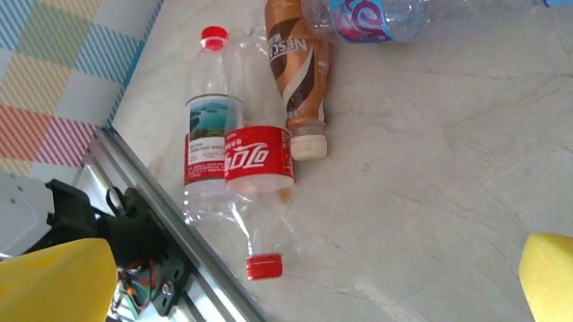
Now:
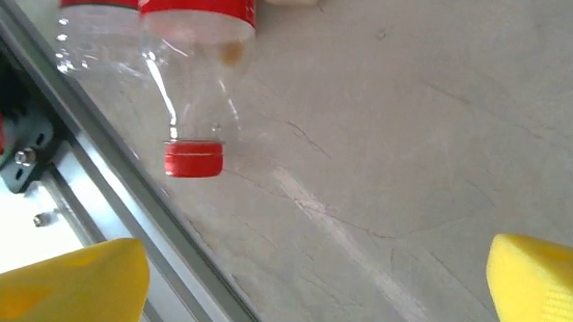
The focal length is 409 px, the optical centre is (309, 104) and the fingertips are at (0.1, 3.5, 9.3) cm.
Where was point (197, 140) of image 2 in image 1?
[265, 253]
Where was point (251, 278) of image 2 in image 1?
out of view
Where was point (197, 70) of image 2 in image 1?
[262, 209]
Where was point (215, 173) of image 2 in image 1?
[278, 275]
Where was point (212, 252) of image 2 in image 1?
out of view
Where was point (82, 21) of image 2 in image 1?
[196, 190]
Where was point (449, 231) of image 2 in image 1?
[427, 293]
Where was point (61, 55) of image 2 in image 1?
[186, 213]
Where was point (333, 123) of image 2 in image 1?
[347, 230]
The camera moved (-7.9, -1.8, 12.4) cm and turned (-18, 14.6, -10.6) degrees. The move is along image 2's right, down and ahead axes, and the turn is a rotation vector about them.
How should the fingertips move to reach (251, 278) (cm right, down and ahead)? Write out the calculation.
In image 1: out of view, so can't triangulate
Depth by eye ≈ 23.1 cm
Right of the camera = (x - centre x) · depth / focal length = (251 - 309) · 23.1 / 409 = -3.3 cm
Down from the camera = (y - centre y) · depth / focal length = (278 - 104) · 23.1 / 409 = 9.8 cm
Offset = (right, down, depth) - fingertips = (-3.3, 9.8, 23.1) - (0.1, 3.5, 9.3) = (-3.4, 6.3, 13.8) cm
Is that point where the fingertips would close? no
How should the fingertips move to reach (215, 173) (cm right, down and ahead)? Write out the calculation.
In image 1: (278, 275)
Lens distortion: small
Corrected for the turn = (278, 275) rotated by (18, -14.6, 10.6) degrees = (156, 125)
Disparity in x = 156 - 215 = -59 px
Pixels from centre = 156 - 309 = -153 px
Depth = (focal length · move right - pixels from centre · move ahead) / disparity = (409 · (-7.9) - (-153) · 12.4) / (-59) = (-3231.1 - (-1897.2)) / (-59) = -1333.9 / (-59) = 22.6 cm
Right of the camera = (x - centre x) · depth / focal length = (215 - 309) · 22.6 / 409 = -5.2 cm
Down from the camera = (y - centre y) · depth / focal length = (173 - 104) · 22.6 / 409 = 3.8 cm
Offset = (right, down, depth) - fingertips = (-5.2, 3.8, 22.6) - (0.1, 3.5, 9.3) = (-5.3, 0.3, 13.3) cm
Is that point where the fingertips would close? no
